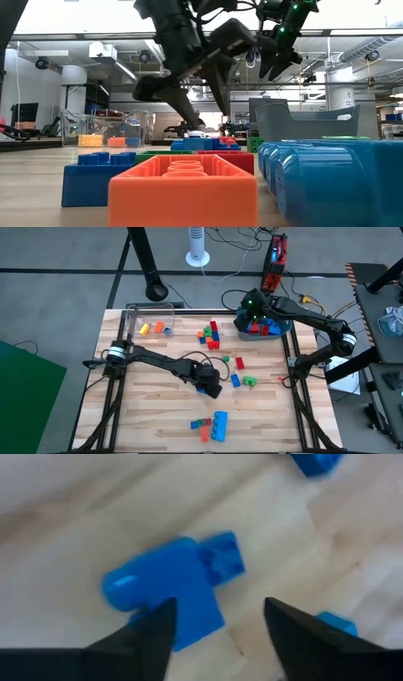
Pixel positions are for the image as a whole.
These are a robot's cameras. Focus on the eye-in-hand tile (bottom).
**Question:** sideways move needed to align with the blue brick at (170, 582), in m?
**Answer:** 0.029 left

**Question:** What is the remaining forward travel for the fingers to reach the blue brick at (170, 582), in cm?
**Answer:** 1.2

